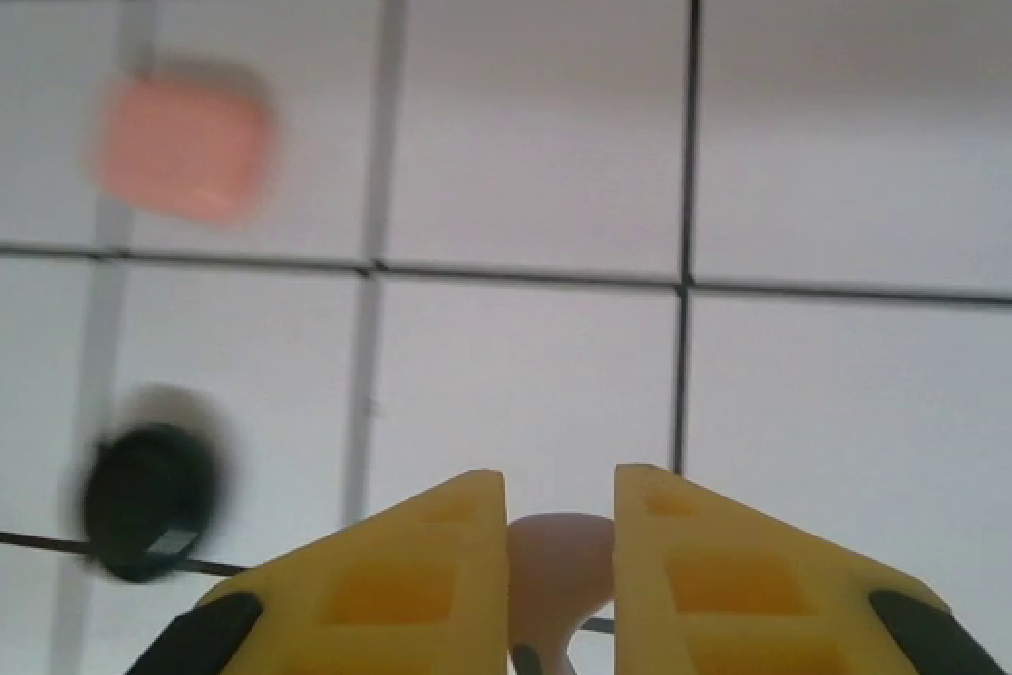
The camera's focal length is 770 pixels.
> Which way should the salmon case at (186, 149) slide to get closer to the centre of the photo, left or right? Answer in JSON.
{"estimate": "right"}
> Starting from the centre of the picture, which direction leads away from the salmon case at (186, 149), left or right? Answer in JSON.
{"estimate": "right"}
